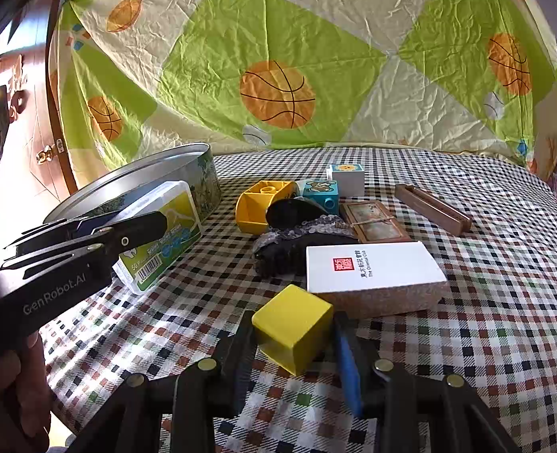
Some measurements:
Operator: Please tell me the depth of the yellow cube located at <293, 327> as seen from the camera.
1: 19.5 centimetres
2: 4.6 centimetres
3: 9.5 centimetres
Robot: 3
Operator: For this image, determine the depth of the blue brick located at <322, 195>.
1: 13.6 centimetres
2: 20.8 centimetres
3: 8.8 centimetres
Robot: 2
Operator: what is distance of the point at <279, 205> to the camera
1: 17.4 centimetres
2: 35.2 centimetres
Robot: 1
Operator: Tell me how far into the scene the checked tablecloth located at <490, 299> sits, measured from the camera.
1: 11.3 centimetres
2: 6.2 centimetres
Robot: 1
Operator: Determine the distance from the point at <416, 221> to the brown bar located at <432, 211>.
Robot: 2.0 centimetres
